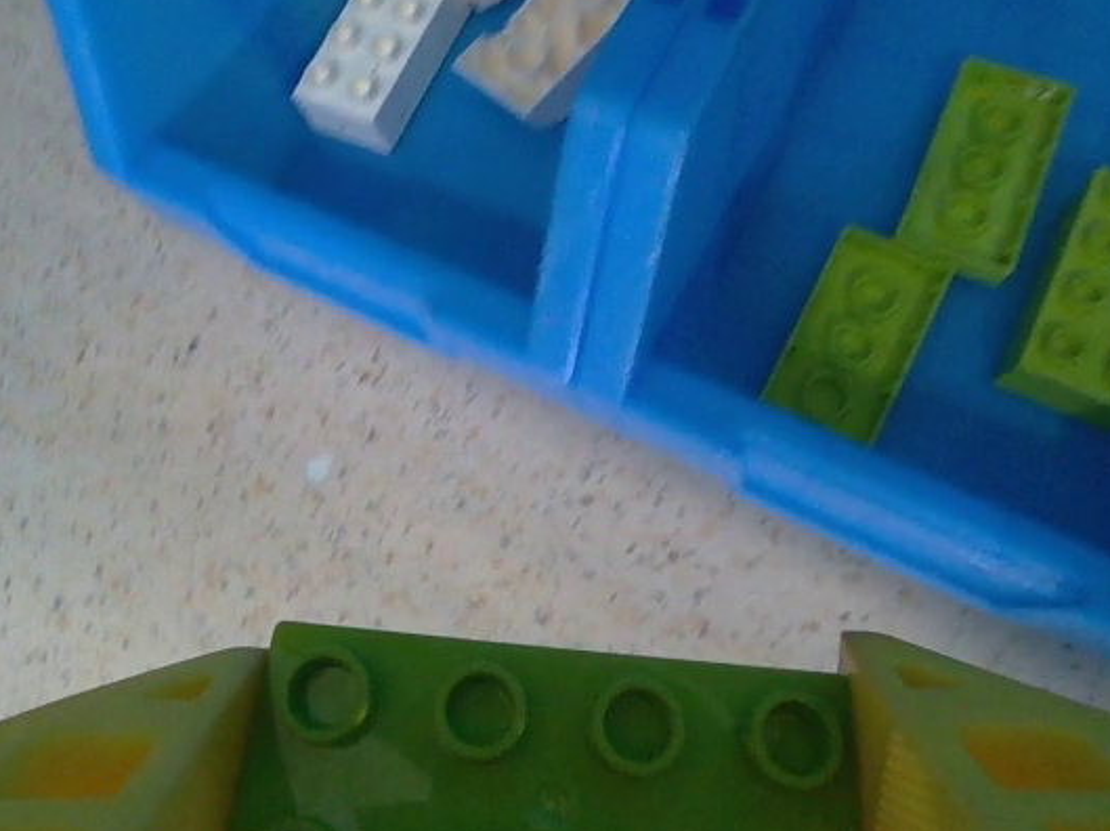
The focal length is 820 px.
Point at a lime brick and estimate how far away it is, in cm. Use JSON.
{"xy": [1100, 332], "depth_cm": 21.0}
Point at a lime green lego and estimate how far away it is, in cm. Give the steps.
Position in the image: (852, 347)
Edge pixels: (804, 308), (911, 358)
Size in pixels = sqrt((911 - 804)^2 + (358 - 308)^2) = 118 px
Actual size ≈ 3.1 cm
Depth = focal length * actual size / size in pixels = 820 * 3.1 / 118 = 21.5 cm
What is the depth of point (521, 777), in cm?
8.0
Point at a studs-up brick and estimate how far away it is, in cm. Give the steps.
Position in the image: (376, 64)
Edge pixels: (337, 19), (433, 75)
Size in pixels = sqrt((433 - 337)^2 + (75 - 19)^2) = 111 px
Actual size ≈ 3.6 cm
Depth = focal length * actual size / size in pixels = 820 * 3.6 / 111 = 26.6 cm
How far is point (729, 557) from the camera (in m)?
0.227
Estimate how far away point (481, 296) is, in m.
0.200
